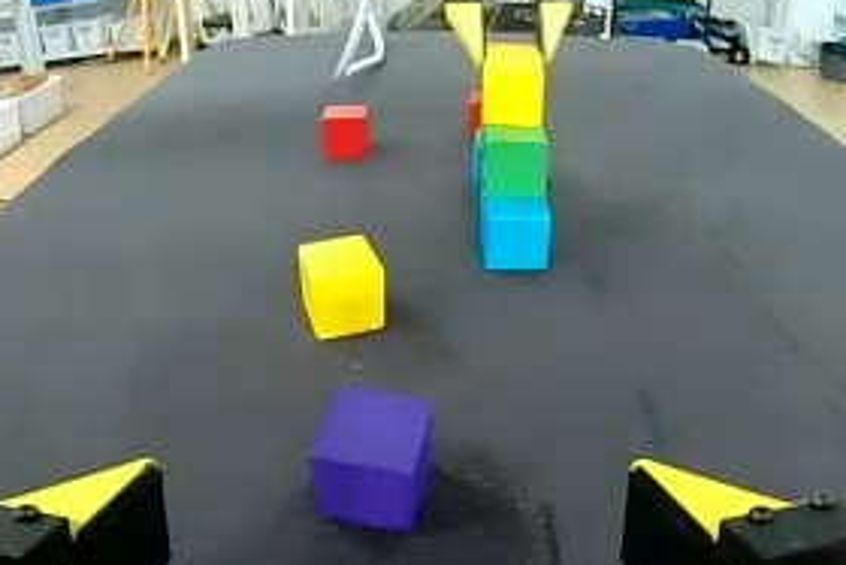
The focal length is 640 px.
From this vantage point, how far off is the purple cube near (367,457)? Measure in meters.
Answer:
Roughly 0.168 meters from the viewpoint.
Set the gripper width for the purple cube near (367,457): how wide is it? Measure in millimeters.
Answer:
It's about 32 millimeters across.
